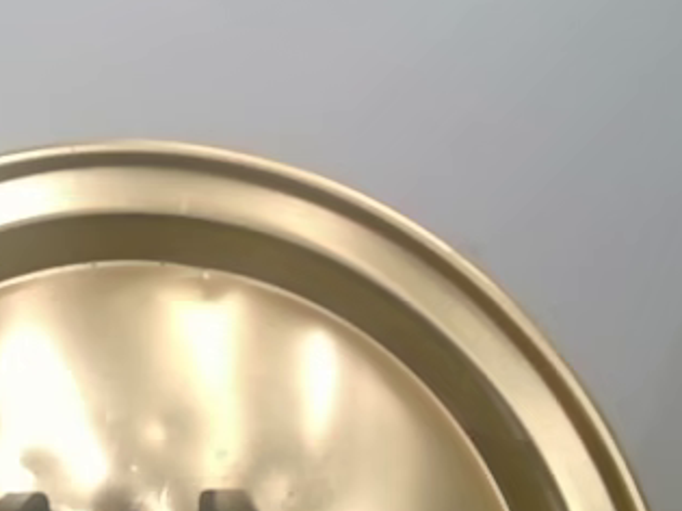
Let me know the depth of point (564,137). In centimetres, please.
47.1cm

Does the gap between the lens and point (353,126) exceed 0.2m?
Yes

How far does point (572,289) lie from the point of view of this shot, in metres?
0.482m

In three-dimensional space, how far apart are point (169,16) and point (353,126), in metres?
0.102m

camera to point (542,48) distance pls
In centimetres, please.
46.0cm

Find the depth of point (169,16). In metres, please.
0.380m

